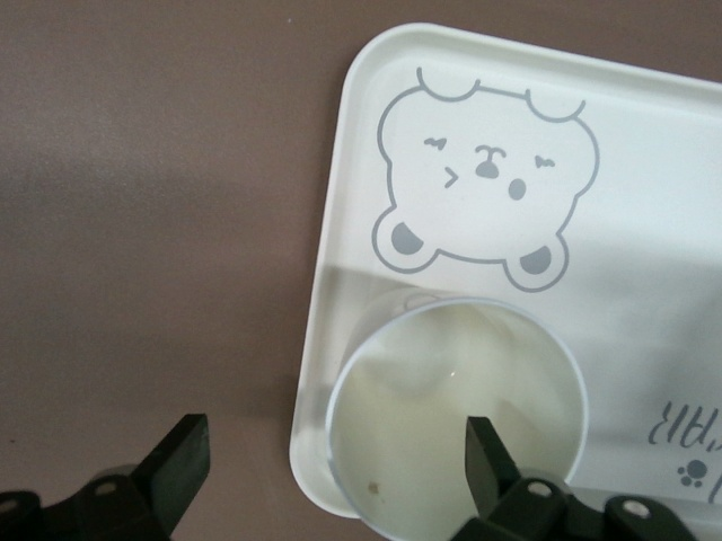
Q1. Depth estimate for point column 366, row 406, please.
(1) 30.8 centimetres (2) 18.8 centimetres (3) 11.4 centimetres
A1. (2) 18.8 centimetres

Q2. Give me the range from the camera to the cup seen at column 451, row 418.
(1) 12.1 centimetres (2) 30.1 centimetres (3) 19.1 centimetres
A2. (3) 19.1 centimetres

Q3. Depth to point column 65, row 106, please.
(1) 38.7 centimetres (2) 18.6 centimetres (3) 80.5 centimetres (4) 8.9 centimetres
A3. (2) 18.6 centimetres

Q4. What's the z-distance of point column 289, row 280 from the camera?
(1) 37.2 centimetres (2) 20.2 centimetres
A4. (2) 20.2 centimetres

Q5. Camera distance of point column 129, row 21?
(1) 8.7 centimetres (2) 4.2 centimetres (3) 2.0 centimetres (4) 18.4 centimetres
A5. (4) 18.4 centimetres

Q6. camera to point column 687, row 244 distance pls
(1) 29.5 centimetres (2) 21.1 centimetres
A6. (2) 21.1 centimetres

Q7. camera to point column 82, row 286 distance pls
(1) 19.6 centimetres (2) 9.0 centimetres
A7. (1) 19.6 centimetres

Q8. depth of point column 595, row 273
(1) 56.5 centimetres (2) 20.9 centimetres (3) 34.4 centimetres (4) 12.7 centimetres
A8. (2) 20.9 centimetres

